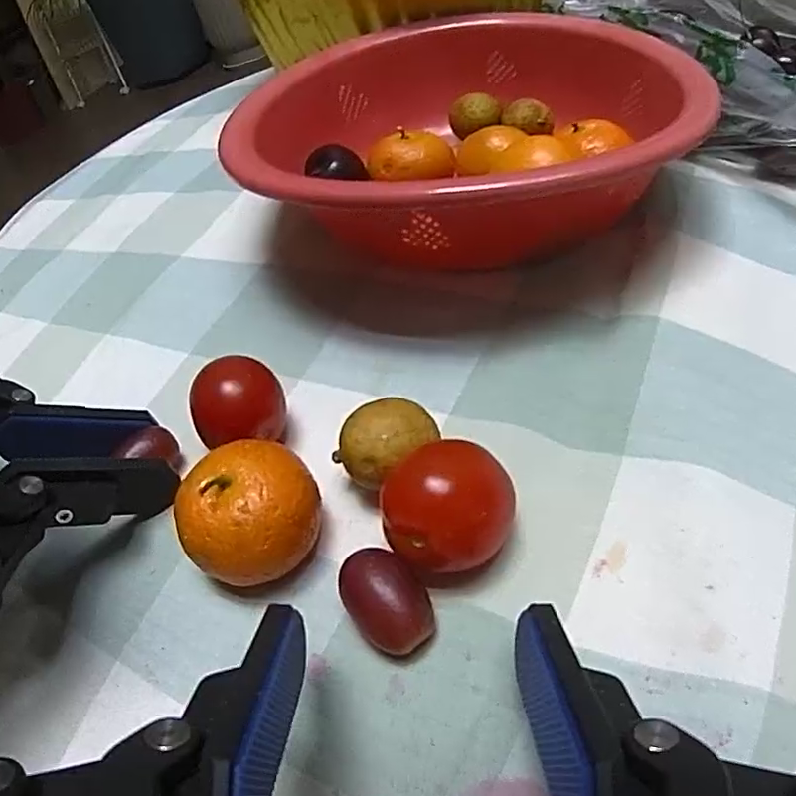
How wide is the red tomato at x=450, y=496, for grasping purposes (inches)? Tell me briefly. The red tomato at x=450, y=496: about 1.2 inches.
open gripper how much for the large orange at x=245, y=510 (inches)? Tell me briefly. 1.5 inches
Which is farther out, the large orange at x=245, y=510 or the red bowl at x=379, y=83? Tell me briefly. the red bowl
